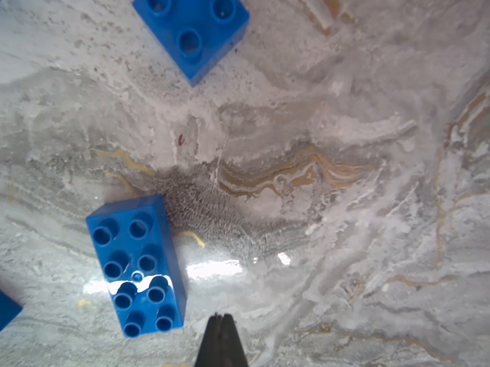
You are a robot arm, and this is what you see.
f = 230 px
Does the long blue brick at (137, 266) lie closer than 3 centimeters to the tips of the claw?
no
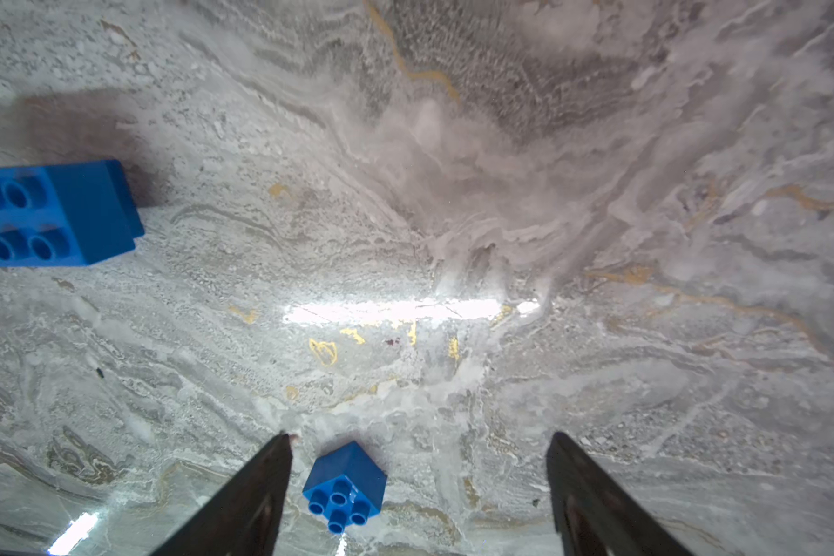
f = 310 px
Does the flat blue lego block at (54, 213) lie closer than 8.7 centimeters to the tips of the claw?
no
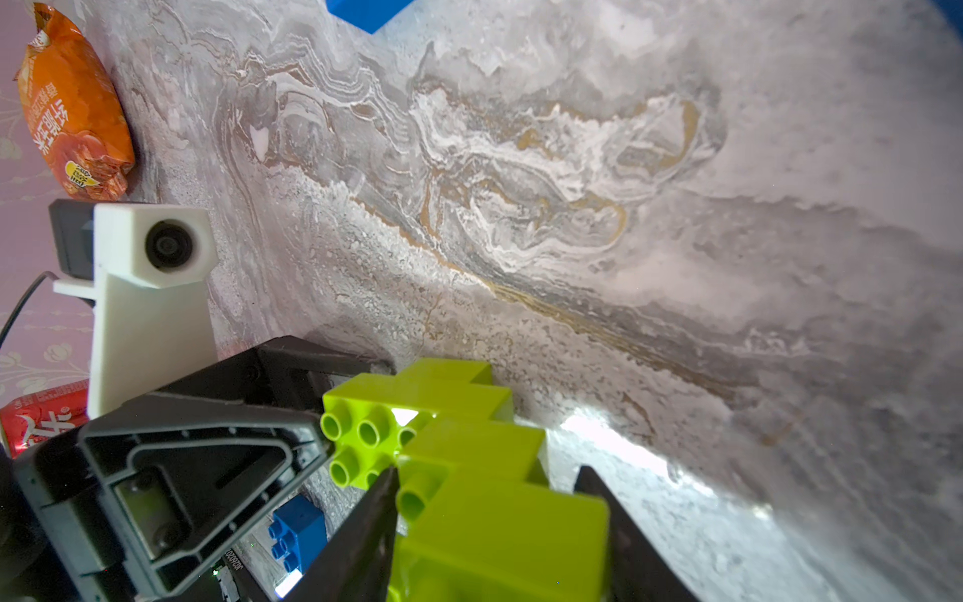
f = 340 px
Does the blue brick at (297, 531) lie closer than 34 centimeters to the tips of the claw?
yes
